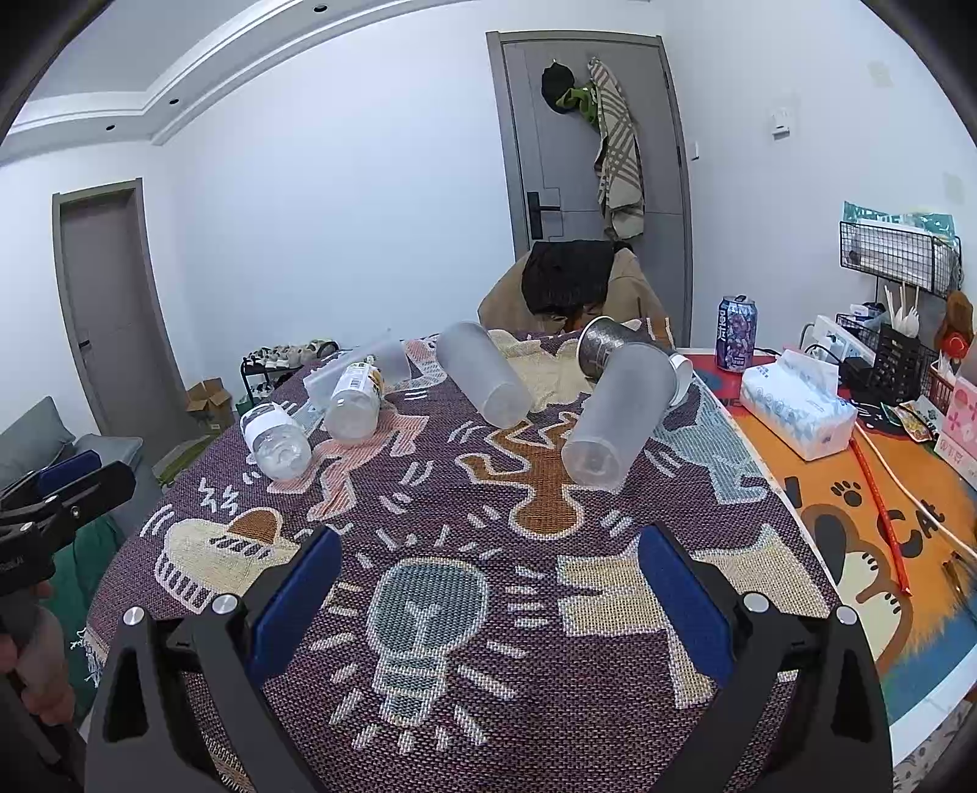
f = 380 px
The real-world width of the frosted cup seen at column 473, row 362 is close to 67mm.
The distance between the camera and the can seen at column 737, row 312 comes out to 446mm.
When the patterned cloth seen at column 490, row 640 and the frosted cup seen at column 473, row 362 are compared by distance to the camera, the closer is the patterned cloth.
The estimated distance from the patterned cloth seen at column 490, row 640 to the frosted cup seen at column 473, row 362 is 333mm.
